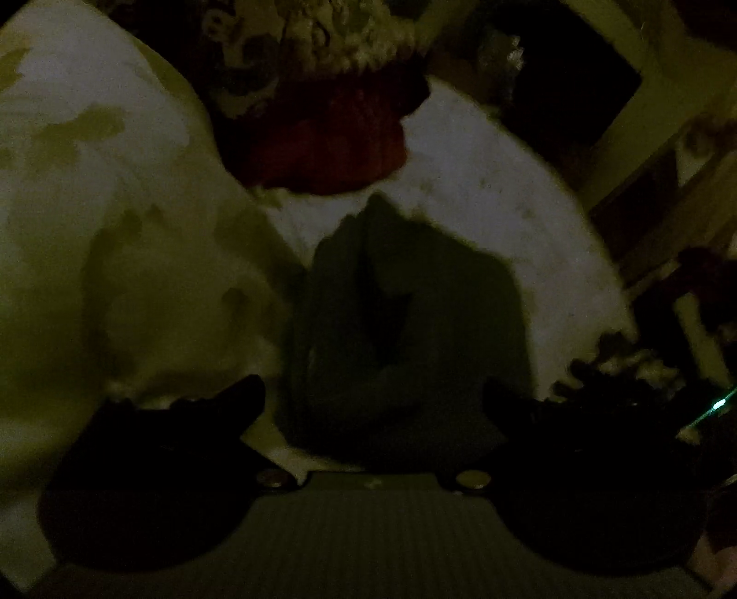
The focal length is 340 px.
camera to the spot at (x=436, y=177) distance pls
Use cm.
About 57.5 centimeters from the camera.
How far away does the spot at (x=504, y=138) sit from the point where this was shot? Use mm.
The camera is 901 millimeters from the spot at (x=504, y=138).
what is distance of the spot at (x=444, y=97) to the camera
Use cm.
The camera is 85.7 centimeters from the spot at (x=444, y=97).
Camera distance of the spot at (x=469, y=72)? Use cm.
Approximately 149.1 centimeters.
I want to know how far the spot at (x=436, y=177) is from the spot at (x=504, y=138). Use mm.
I get 511 millimeters.
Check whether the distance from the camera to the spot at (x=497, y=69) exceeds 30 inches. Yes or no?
Yes.
